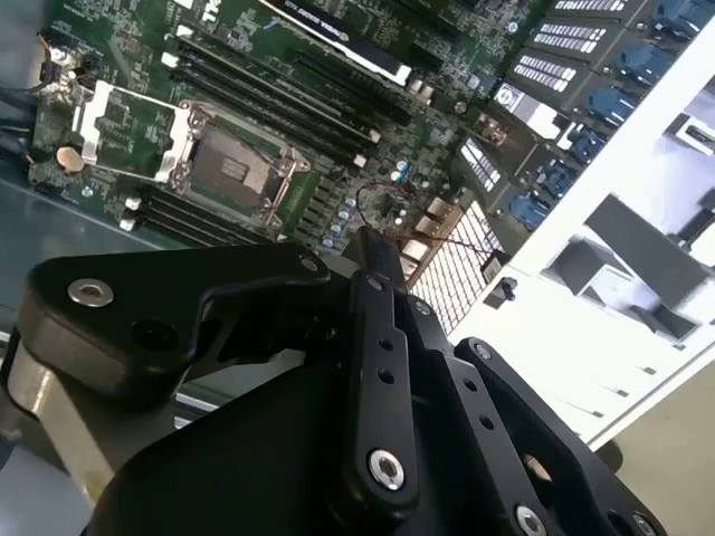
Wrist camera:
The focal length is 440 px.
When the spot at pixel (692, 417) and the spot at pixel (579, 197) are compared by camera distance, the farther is the spot at pixel (692, 417).
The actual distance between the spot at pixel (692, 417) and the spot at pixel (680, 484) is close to forty-eight centimetres.
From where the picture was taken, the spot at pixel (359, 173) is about thirty-four centimetres away.
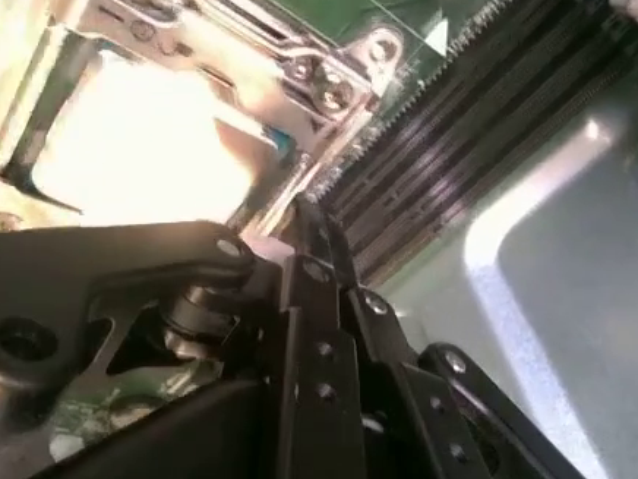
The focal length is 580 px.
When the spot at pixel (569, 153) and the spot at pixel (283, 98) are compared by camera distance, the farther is the spot at pixel (569, 153).
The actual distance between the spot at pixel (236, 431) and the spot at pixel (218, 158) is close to seven centimetres.
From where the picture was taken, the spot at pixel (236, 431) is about eight centimetres away.
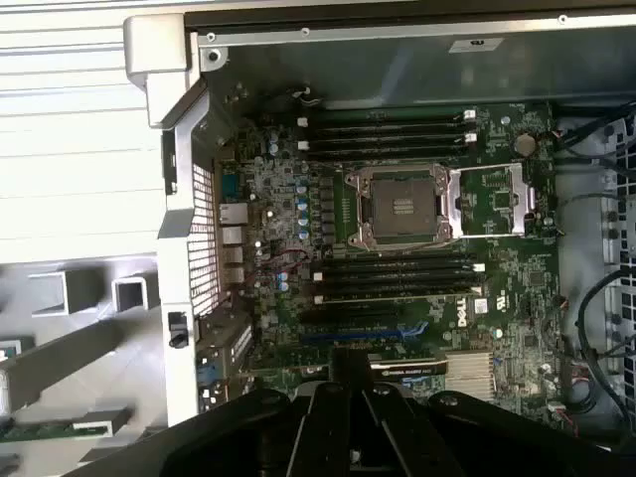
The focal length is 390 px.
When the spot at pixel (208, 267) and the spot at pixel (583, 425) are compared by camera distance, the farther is the spot at pixel (583, 425).
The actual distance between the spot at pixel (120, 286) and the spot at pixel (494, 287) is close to thirty-four centimetres.
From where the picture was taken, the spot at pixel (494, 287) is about thirty-six centimetres away.
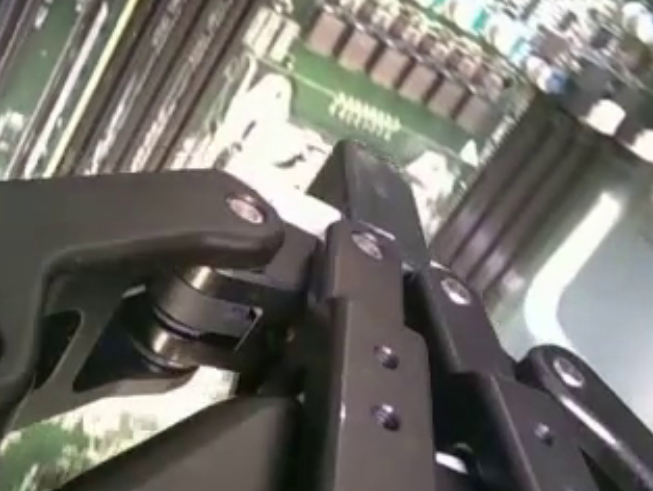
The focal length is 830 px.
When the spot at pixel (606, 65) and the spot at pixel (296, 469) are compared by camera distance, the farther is the spot at pixel (606, 65).
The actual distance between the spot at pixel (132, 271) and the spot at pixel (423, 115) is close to sixteen centimetres.
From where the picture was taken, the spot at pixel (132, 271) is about nine centimetres away.
